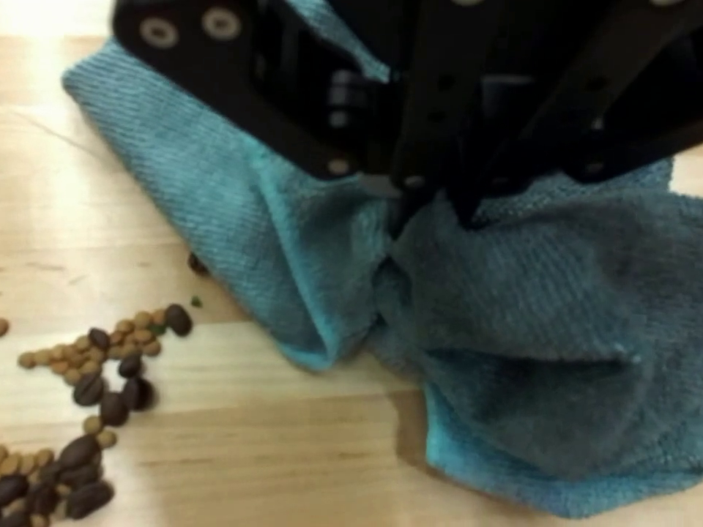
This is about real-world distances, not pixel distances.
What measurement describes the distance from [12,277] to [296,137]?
0.160 meters

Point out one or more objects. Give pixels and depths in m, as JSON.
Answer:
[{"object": "wooden table", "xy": [281, 454], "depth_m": 0.210}]

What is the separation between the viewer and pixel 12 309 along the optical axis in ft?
0.661

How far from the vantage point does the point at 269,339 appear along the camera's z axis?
0.713 feet

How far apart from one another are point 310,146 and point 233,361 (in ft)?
0.422

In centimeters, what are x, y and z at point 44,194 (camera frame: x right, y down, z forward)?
(-12.7, -2.9, 21.3)

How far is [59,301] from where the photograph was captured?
0.675 ft

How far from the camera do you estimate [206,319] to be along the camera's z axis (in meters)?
0.215

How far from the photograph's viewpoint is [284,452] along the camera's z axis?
21.1 centimetres

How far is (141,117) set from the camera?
200 millimetres

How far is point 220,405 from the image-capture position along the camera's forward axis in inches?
8.25

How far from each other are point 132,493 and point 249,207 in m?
0.117

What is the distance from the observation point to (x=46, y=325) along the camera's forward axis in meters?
0.203

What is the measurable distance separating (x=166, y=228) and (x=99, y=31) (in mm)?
96

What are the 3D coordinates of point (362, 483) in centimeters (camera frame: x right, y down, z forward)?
(0.4, 8.8, 21.5)
